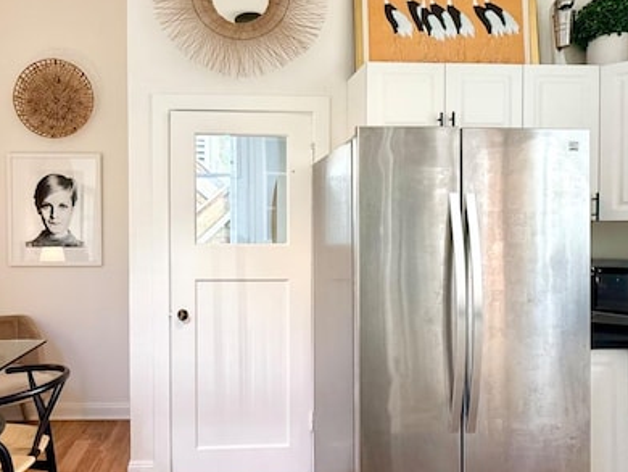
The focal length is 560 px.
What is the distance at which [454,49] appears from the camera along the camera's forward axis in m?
2.96

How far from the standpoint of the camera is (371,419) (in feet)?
6.99

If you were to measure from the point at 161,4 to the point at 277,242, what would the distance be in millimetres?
1387

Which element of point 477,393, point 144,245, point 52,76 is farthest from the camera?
point 52,76

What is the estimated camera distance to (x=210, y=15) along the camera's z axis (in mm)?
2953

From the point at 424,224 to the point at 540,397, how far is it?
2.64 ft

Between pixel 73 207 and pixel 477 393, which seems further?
pixel 73 207

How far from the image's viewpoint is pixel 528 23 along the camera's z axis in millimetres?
3021

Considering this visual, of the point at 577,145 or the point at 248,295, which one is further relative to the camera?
the point at 248,295

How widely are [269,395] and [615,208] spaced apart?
76.7 inches

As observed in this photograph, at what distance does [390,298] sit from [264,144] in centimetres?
129

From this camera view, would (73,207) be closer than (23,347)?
No

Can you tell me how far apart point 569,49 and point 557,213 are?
4.37 ft

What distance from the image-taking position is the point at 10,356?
2186 millimetres

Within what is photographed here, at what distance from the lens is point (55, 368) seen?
249 centimetres

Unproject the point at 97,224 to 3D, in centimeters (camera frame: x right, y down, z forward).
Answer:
(-154, -8, 391)

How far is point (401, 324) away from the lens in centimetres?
214

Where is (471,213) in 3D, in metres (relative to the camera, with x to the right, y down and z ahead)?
(0.58, -0.08, 2.12)

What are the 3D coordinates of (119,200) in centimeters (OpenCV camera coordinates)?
(-138, -25, 394)

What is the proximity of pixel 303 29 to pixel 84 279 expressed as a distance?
7.46ft

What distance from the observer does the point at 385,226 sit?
2.14 m

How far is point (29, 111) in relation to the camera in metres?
3.81

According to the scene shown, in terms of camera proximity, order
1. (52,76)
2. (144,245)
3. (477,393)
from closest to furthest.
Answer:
(477,393)
(144,245)
(52,76)
